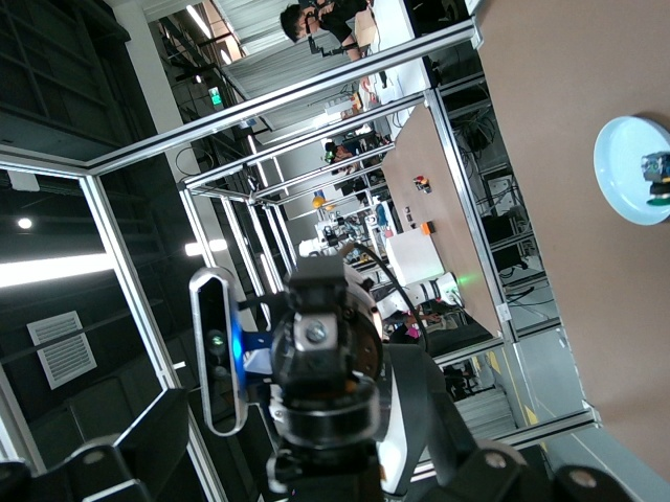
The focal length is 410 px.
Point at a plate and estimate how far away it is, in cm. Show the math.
Position in the image: (629, 138)
Opposite edges: (631, 116), (631, 221)
Size in pixels = 221 - 116 = 105 px
True size: about 17.9 cm
Distance = focal length * true size / size in pixels = 410 * 17.9 / 105 = 69.9 cm
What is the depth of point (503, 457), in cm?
10.3
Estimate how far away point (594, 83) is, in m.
0.706
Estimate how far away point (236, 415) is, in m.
0.286
